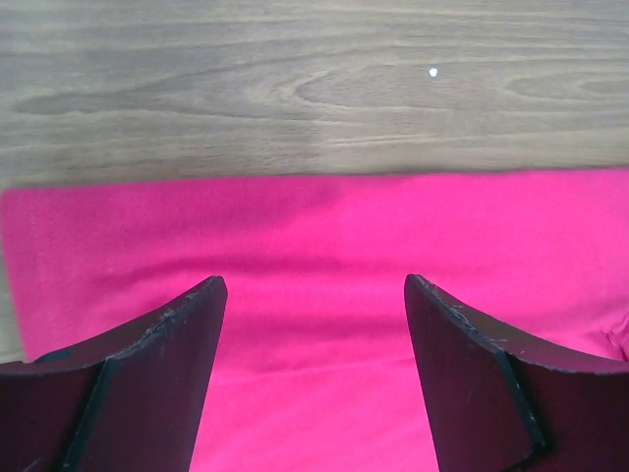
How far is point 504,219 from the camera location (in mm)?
265

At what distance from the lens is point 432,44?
24.1cm

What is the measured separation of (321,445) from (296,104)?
0.684ft

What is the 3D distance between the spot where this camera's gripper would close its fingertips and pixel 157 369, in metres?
0.072

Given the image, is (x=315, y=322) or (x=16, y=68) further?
(x=315, y=322)

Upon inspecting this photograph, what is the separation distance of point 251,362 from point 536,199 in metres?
0.224

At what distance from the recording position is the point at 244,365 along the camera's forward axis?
220 millimetres

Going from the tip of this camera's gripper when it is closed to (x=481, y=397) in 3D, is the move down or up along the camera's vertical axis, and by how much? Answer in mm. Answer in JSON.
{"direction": "down", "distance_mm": 18}

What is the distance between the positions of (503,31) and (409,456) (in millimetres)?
293

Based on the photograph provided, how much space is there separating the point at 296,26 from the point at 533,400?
0.698 ft

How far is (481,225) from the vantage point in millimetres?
259

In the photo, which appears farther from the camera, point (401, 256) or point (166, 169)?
point (401, 256)

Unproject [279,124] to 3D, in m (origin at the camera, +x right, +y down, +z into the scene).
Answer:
(-0.021, -0.061, 0.216)

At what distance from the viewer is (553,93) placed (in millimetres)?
275

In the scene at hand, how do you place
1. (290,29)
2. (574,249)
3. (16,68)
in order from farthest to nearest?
(574,249)
(290,29)
(16,68)

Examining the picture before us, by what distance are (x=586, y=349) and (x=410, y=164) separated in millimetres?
202

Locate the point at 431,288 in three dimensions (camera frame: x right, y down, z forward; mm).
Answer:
(37, 18, 123)

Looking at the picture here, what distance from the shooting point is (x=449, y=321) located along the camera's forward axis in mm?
99

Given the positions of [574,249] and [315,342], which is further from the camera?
[574,249]

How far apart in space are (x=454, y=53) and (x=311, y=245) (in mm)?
154

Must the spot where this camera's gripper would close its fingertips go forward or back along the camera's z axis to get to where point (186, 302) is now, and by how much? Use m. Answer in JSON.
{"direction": "back", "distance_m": 0.039}

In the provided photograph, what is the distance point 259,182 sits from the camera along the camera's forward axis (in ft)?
0.704

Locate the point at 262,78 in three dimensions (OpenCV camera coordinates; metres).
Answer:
(-0.030, -0.084, 0.210)

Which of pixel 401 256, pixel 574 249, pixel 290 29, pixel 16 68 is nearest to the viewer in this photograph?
pixel 16 68

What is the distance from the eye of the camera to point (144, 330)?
0.293 feet

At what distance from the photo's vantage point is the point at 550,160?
0.280 metres

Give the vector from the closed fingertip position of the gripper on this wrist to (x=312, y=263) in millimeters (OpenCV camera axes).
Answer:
(-1, 0, 78)
